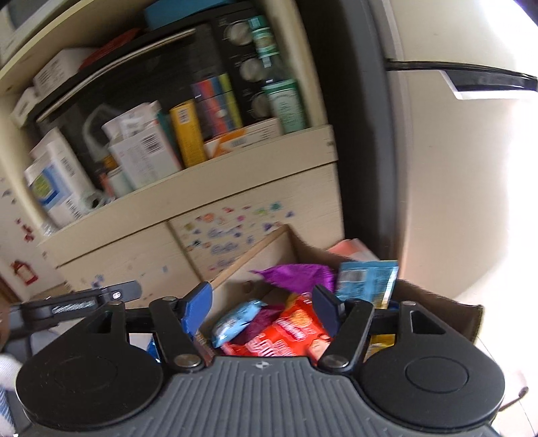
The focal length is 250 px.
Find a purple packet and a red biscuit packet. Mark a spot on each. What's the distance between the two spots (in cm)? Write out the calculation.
Purple packet: at (298, 278), depth ≈ 28.4 cm
Red biscuit packet: at (296, 334), depth ≈ 22.4 cm
Difference across the image ≈ 4.5 cm
Depth difference = 28.4 - 22.4 = 6.0 cm
Straight-line distance = √(difference across the image² + depth difference²) = √(4.5² + 6.0²) = 7.5 cm
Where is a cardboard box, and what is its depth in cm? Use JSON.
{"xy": [236, 285], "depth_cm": 32.5}
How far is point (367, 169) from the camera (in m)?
0.407
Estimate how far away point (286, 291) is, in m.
0.313
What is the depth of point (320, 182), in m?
0.368
